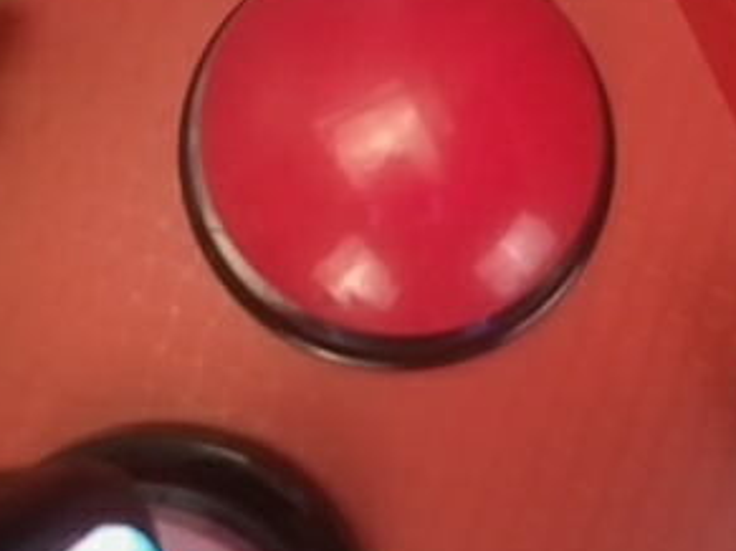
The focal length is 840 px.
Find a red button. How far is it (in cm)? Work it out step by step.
Position in the image: (400, 160)
Edges: (185, 150), (610, 150)
Span in pixels = 610 - 185 = 425 px
True span ≈ 7.8 cm
Distance = focal length × true span / span in pixels = 840 × 7.8 / 425 = 15.4 cm
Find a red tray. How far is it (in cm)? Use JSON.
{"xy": [1, 294], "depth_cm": 17.3}
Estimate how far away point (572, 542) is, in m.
0.182
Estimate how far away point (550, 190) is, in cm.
15.2
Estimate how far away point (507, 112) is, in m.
0.150
